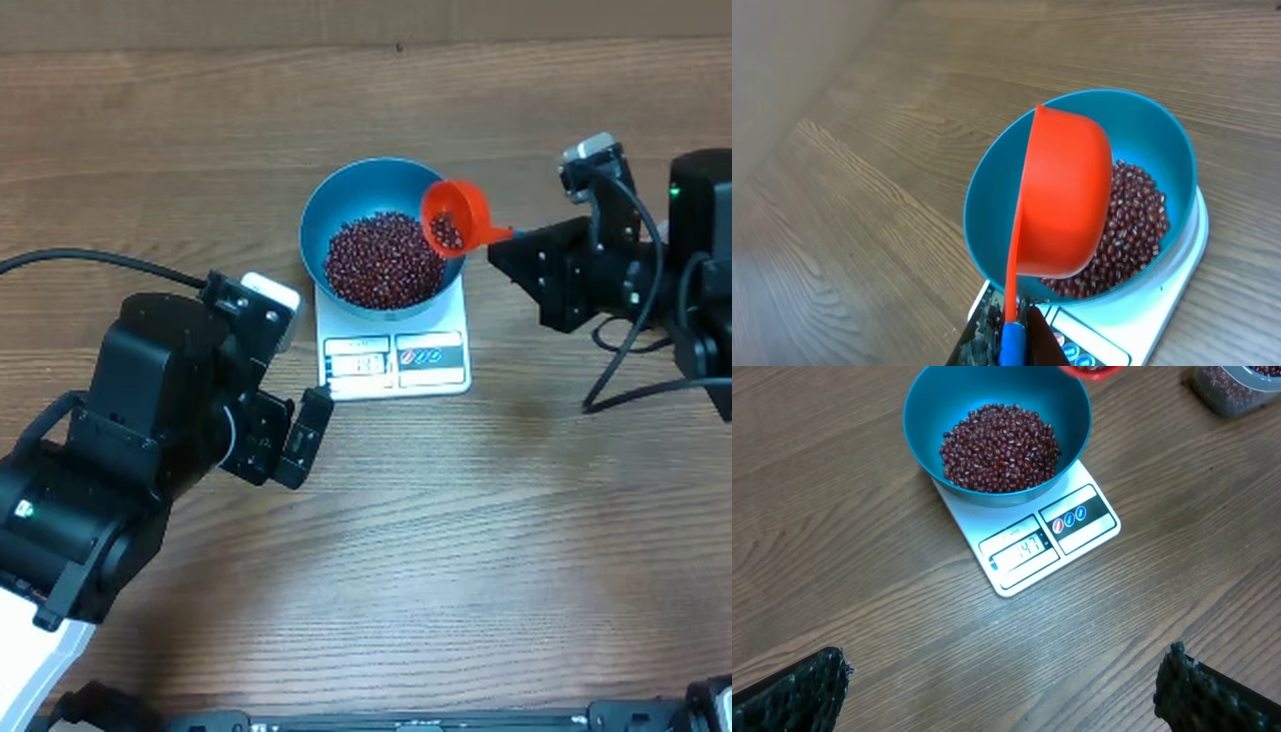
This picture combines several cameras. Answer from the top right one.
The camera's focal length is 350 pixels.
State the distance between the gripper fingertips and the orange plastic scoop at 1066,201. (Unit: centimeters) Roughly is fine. about 4 cm
